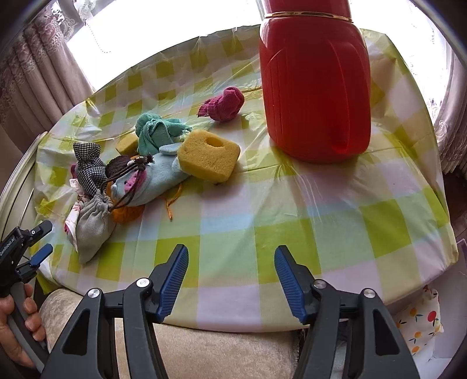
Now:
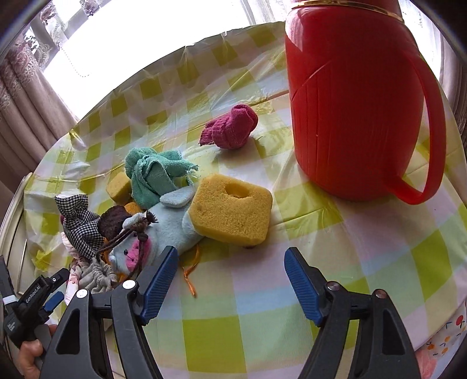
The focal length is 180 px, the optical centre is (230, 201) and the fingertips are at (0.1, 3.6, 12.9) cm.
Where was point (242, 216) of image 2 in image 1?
[214, 158]
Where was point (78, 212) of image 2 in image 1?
[90, 158]
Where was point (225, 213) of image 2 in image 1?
[202, 154]
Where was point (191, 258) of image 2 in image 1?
[174, 192]
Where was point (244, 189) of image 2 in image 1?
[220, 141]
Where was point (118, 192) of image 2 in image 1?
[126, 148]
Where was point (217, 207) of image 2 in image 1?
[197, 150]
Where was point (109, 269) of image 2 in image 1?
[108, 199]
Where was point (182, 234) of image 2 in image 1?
[170, 172]
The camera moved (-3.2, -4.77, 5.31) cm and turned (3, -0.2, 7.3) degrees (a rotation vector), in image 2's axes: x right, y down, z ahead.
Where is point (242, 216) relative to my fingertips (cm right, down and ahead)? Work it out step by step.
Match in image 1: (214, 158)
Lens distortion: small
With the camera's turn undone = (214, 158) rotated by (-3, 0.2, -7.3) degrees = (210, 170)
Disparity in y = 170 - 216 = -46 px
Pixels from centre = 170 - 201 = -31 px
Depth = (focal length * move down - pixels from centre * move ahead) / disparity = (180 * (-4.77) - (-31) * 5.31) / (-46) = (-858.6 - (-164.61)) / (-46) = -693.99 / (-46) = 15.1 cm
Right of the camera = (x - centre x) * depth / focal length = (242 - 230) * 15.1 / 180 = 1.0 cm
Down from the camera = (y - centre y) * depth / focal length = (216 - 201) * 15.1 / 180 = 1.3 cm
Offset = (right, down, depth) - fingertips = (1.0, 1.3, 15.1) - (0.1, 3.6, 12.9) = (0.9, -2.3, 2.2) cm
Would the fingertips close on that exact spot? no
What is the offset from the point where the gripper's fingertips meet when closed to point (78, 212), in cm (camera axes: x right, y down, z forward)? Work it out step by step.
Match in image 1: (90, 158)
Lens distortion: too large to triangulate
Depth by eye: about 18.9 cm
Right of the camera: about -21.8 cm
Down from the camera: about 1.6 cm
Offset = (right, down, depth) - fingertips = (-21.8, 1.6, 18.9) - (0.1, 3.6, 12.9) = (-21.9, -2.0, 6.0) cm
Would the fingertips close on that exact spot? no
